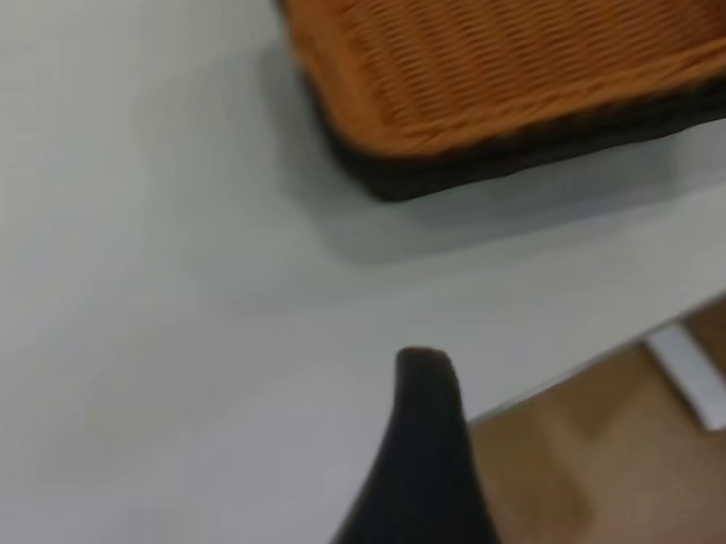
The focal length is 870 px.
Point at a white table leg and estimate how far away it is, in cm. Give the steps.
Location: (696, 377)
Endpoints: (678, 389), (712, 365)
Apparent span = √((712 - 678)² + (389 - 365)²) = 42 px
Actual span ≈ 6.8 cm
Depth = focal length × actual span / apparent span = 870 × 6.8 / 42 = 140.9 cm
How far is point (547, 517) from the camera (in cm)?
139.1
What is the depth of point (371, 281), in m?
0.552
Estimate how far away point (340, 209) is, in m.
0.579
